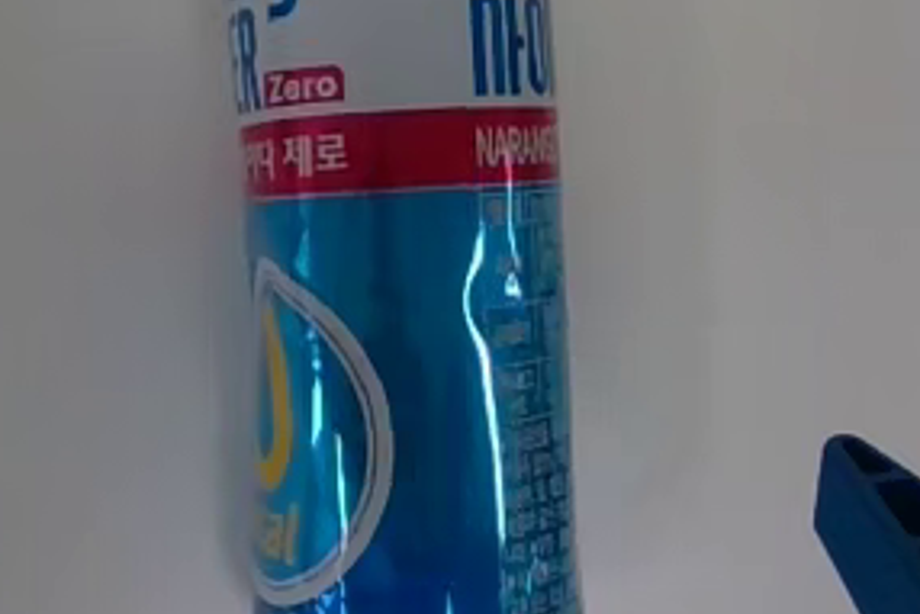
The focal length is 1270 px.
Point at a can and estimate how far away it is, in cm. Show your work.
Pixel: (394, 281)
Edge pixels: (247, 294), (566, 279)
Size in pixels = sqrt((566 - 247)**2 + (294 - 279)**2) = 319 px
Actual size ~ 4.8 cm
Depth = focal length * actual size / size in pixels = 1270 * 4.8 / 319 = 19.1 cm
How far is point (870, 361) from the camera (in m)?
0.230
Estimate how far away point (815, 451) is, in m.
0.227
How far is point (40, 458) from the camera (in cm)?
21.6
